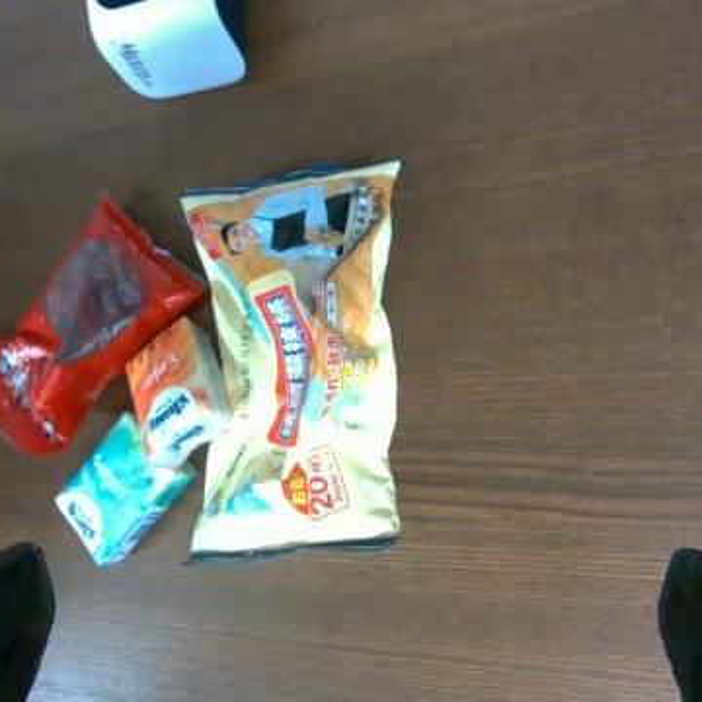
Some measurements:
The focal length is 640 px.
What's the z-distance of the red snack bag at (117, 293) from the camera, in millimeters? Close to 388 mm.
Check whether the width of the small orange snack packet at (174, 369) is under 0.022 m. No.
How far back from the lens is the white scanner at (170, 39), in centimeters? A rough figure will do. It's 39 cm away.
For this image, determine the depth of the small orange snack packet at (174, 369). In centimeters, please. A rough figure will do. Approximately 35 cm.
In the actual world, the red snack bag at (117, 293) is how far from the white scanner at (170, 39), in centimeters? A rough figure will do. Close to 16 cm.
